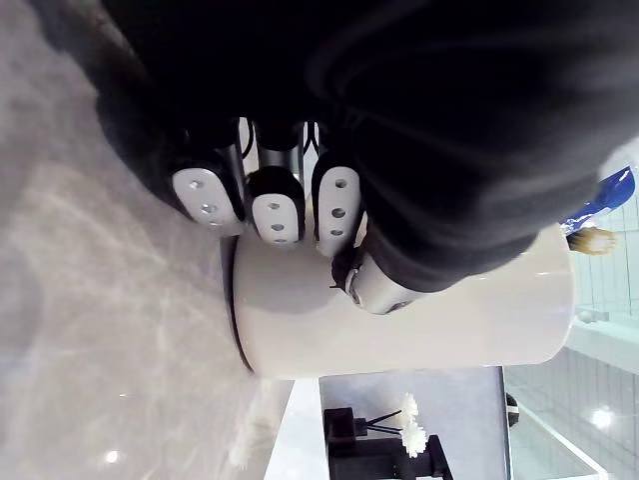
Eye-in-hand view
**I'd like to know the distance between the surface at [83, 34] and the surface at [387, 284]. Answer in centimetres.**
roughly 9.7 cm

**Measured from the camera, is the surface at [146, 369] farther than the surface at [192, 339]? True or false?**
false

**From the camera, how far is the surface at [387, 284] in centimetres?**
roughly 9.3 cm

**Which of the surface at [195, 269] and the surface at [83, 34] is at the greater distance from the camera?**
the surface at [195, 269]

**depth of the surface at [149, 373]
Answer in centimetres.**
roughly 8.6 cm

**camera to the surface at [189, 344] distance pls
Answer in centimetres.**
roughly 10.7 cm

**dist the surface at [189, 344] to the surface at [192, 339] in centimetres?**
roughly 0.2 cm

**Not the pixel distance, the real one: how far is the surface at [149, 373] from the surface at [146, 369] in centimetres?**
roughly 0.2 cm

